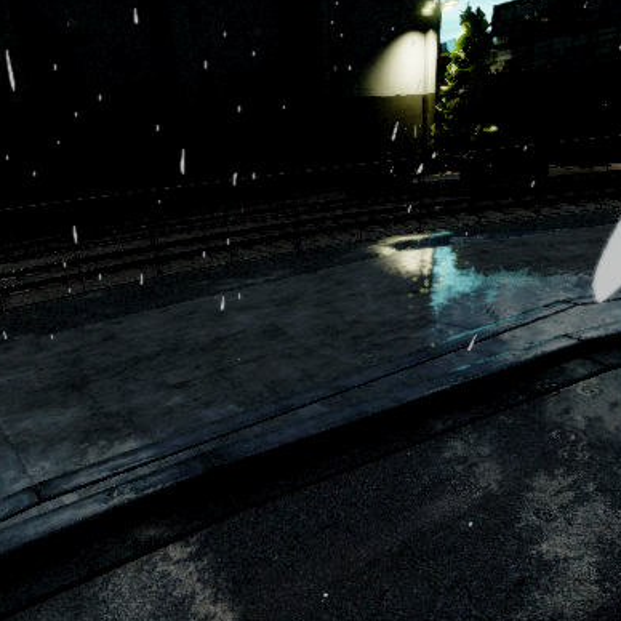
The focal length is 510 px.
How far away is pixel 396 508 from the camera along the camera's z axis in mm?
4299

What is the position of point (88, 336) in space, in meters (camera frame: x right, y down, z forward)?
(-3.81, 0.47, 8.55)

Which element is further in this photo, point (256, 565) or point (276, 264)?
point (276, 264)

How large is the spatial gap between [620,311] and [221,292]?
7393 millimetres

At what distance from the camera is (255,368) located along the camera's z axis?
22.1 ft

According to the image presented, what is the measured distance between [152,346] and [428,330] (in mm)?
4192

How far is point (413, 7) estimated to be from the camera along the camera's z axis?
37.4 metres

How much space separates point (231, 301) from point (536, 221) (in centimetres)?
1078

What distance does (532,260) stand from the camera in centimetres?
1120

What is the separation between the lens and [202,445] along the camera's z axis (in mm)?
4989

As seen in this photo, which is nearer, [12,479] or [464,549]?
[464,549]

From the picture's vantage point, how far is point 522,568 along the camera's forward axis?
3.59 metres

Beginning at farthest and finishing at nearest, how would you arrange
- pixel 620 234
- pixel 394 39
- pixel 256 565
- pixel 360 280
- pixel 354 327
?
pixel 394 39 > pixel 360 280 > pixel 354 327 > pixel 256 565 > pixel 620 234

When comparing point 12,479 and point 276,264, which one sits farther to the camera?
point 276,264

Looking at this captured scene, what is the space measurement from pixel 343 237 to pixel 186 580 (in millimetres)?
13315

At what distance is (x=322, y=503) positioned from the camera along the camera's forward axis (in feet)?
14.5

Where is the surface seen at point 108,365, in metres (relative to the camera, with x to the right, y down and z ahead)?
(-2.95, 0.81, 7.22)

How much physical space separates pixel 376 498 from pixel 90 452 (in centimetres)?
291

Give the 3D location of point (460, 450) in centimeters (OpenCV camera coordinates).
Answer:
(149, 142, 509)

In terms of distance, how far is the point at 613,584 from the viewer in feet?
11.2

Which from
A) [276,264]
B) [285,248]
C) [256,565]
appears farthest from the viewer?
[285,248]

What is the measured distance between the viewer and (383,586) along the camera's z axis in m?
3.49

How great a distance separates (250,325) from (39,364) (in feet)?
10.9
